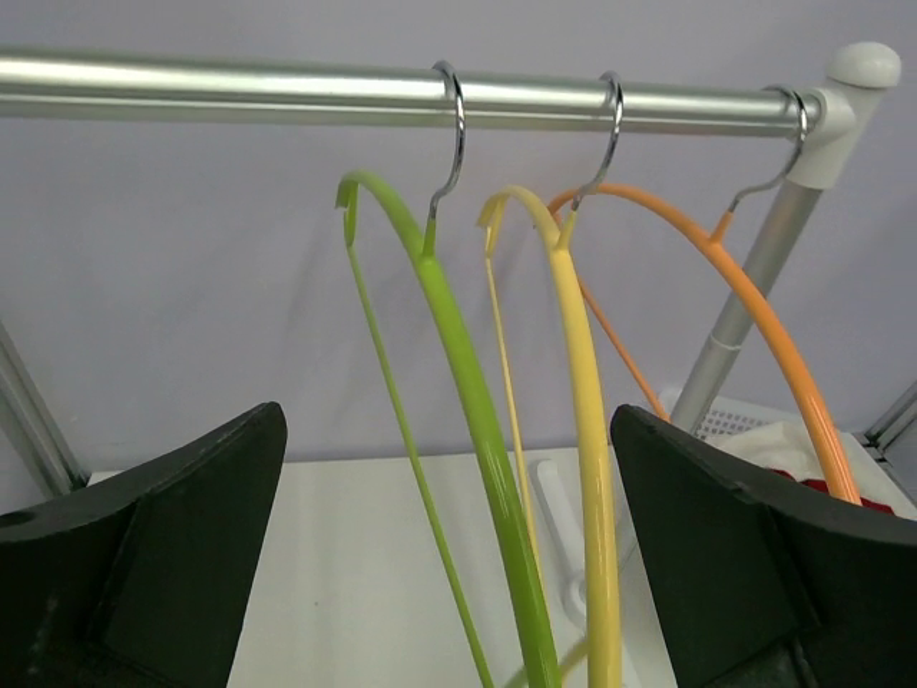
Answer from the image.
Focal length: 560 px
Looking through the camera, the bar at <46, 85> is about sixteen centimetres away.
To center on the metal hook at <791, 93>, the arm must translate right.
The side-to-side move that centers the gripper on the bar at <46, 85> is twelve centimetres left.
